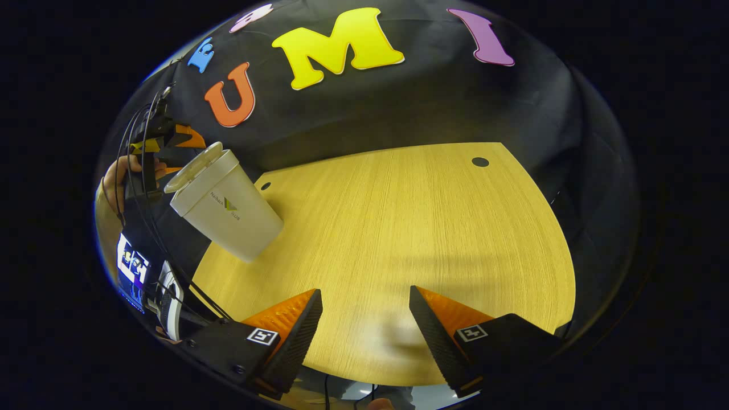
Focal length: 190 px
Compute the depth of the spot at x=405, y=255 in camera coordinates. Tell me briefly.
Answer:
Depth: 13.5 inches.
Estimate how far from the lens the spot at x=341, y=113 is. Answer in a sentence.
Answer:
I'd say 20.4 inches.
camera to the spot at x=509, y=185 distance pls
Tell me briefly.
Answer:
Depth: 14.8 inches.
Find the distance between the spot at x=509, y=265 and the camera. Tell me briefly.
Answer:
Approximately 9.8 inches.
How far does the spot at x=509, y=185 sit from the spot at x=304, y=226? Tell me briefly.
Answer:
roughly 22.8 inches
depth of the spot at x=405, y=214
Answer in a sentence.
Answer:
That's 16.4 inches.
